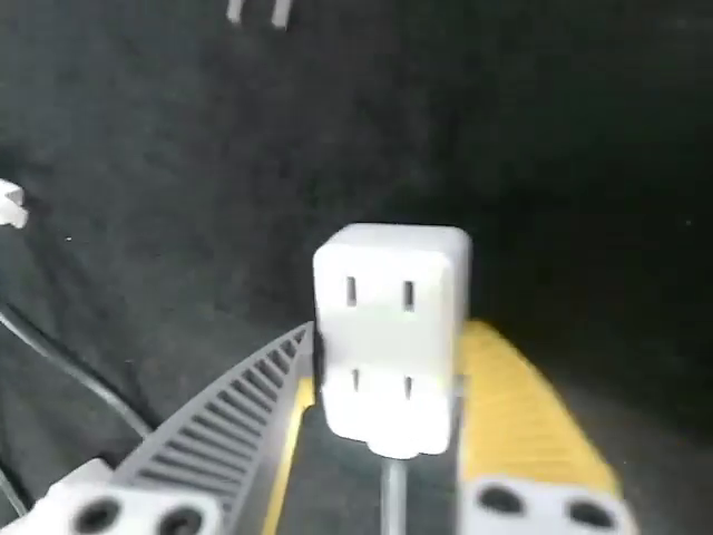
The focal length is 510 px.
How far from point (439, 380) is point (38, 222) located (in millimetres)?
167

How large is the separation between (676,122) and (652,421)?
0.067 m

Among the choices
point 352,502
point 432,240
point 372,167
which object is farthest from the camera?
point 352,502

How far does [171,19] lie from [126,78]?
0.025 meters

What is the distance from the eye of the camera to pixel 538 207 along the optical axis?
0.387 ft

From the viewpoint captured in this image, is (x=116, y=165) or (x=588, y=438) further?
(x=116, y=165)

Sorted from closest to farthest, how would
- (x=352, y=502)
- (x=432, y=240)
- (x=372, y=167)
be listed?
(x=432, y=240) < (x=372, y=167) < (x=352, y=502)

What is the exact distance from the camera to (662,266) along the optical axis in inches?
4.33

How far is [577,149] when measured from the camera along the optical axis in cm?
11.2

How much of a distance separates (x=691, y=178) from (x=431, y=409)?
0.073 metres

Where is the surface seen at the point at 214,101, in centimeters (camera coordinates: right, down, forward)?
(-3.9, -4.7, 15.1)

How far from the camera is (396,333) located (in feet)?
0.365

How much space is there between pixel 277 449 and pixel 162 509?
0.029 m

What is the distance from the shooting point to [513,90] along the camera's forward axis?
116 millimetres

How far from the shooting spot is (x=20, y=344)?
8.70 inches

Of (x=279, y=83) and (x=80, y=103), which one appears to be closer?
(x=279, y=83)

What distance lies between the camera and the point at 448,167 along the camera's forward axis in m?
0.125

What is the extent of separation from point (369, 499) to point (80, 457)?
0.456 ft

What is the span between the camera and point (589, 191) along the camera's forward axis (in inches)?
4.44

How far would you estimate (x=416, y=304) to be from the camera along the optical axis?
107mm

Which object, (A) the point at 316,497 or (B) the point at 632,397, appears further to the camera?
(A) the point at 316,497

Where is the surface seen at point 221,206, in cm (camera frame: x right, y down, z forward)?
(-3.8, -1.7, 15.8)

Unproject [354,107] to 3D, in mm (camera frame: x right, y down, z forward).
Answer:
(3, -40, 133)
